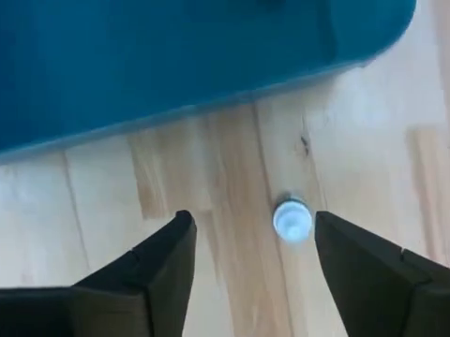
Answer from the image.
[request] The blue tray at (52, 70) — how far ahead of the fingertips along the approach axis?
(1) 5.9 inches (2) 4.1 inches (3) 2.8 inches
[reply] 2
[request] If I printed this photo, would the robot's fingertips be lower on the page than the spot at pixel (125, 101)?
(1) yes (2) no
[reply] 1
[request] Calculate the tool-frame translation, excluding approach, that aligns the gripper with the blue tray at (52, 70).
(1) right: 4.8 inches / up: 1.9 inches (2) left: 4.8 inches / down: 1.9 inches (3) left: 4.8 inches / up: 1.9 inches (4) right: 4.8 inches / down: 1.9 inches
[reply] 3
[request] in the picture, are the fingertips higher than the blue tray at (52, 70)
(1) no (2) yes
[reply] 1
